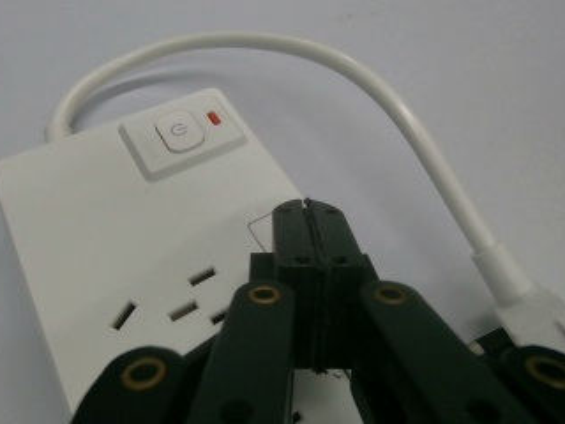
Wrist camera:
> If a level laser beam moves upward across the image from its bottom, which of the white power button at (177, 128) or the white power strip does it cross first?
the white power strip
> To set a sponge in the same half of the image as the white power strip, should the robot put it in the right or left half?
left
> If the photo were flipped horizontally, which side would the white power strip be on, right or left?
right
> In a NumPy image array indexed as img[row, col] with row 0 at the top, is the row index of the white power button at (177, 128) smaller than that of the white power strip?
yes
